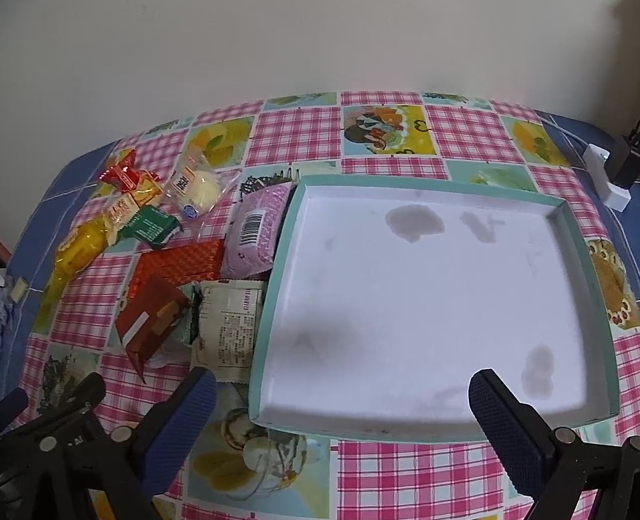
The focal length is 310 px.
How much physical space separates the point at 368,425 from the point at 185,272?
0.214 meters

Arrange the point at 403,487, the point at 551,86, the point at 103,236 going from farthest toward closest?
the point at 551,86 > the point at 103,236 > the point at 403,487

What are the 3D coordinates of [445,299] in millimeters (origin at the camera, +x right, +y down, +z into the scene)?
(104, 32, 236)

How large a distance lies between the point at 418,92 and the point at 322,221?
0.304 meters

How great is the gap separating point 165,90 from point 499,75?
22.55 inches

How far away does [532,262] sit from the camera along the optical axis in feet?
0.796

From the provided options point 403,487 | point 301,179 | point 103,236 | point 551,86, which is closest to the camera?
point 403,487

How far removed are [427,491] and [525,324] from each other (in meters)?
0.157

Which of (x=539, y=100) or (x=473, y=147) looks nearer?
(x=473, y=147)

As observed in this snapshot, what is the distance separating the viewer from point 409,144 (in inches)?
14.02

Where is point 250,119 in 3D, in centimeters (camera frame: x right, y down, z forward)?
(-10.9, -21.4, 42.4)

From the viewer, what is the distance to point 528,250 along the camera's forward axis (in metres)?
0.251

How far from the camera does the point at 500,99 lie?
405 millimetres

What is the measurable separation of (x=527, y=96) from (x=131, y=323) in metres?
0.642

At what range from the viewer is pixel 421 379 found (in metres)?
0.203

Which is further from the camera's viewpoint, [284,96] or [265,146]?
[284,96]

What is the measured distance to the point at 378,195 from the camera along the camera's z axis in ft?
0.988

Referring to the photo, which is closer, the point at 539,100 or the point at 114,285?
the point at 114,285

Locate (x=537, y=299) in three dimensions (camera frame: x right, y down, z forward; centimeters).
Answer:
(19.5, 3.3, 22.2)

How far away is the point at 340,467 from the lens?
0.178 metres

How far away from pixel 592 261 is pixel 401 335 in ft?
0.669

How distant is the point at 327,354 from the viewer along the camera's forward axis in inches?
8.84

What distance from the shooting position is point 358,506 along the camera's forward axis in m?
0.158
